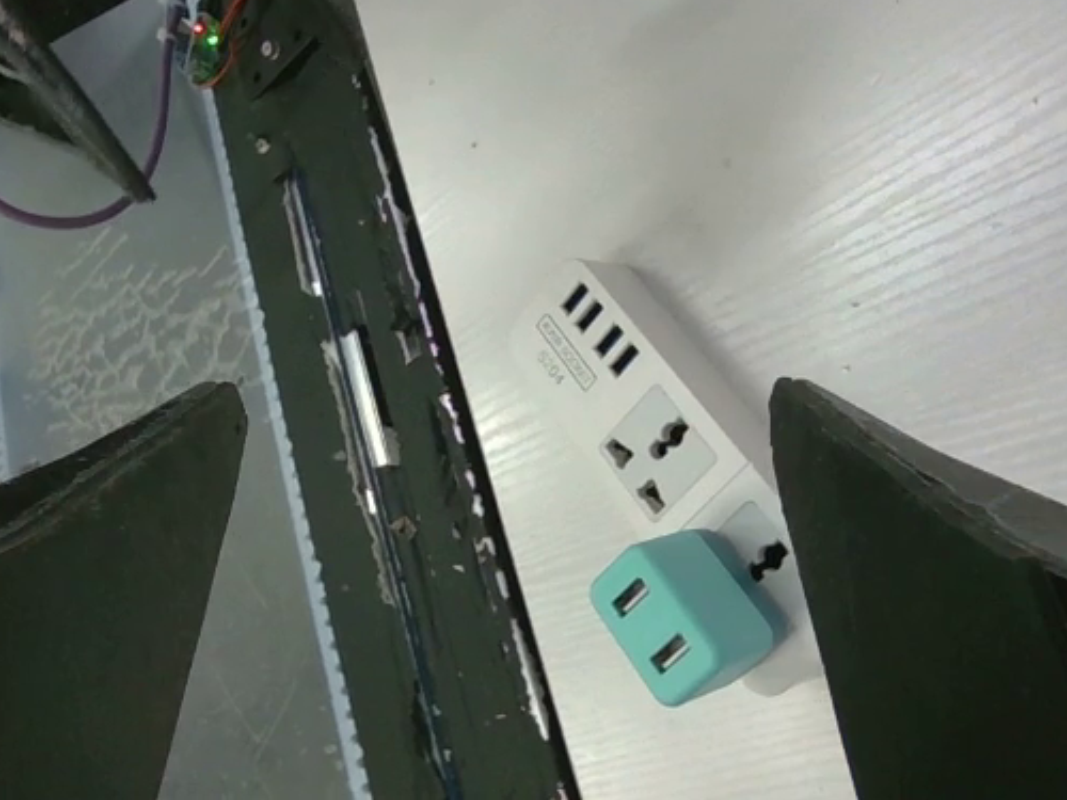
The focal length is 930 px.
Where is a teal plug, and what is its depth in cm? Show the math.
Position in the image: (681, 609)
Edge pixels: (639, 544), (731, 682)
Apparent size = √((731 − 639)² + (682 − 544)²) = 166 px
Physical size ≈ 4.2 cm
Distance = focal length × physical size ÷ apparent size = 930 × 4.2 ÷ 166 = 23.5 cm
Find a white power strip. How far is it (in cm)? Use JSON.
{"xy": [643, 406], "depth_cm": 31.3}
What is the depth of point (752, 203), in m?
0.33
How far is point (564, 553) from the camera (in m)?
0.37
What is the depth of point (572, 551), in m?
0.36
